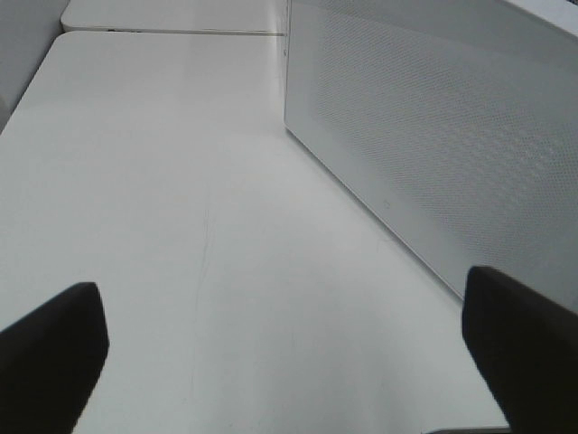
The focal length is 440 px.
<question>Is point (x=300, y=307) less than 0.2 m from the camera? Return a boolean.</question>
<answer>False</answer>
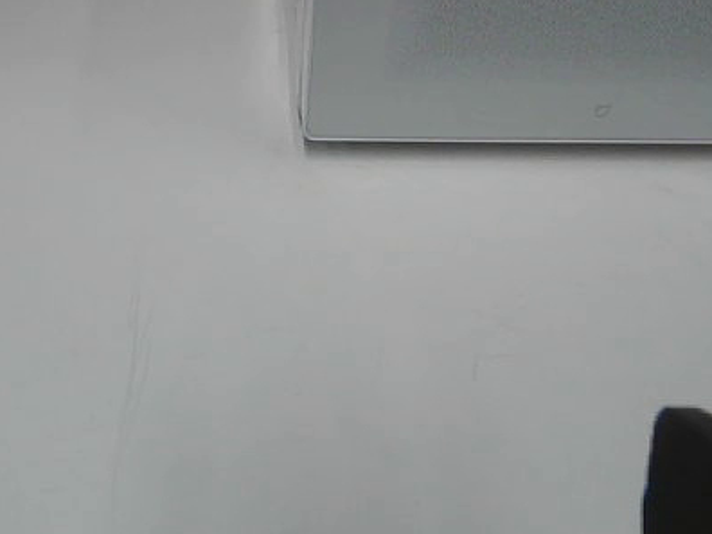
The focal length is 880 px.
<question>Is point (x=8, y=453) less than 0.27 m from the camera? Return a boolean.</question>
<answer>False</answer>
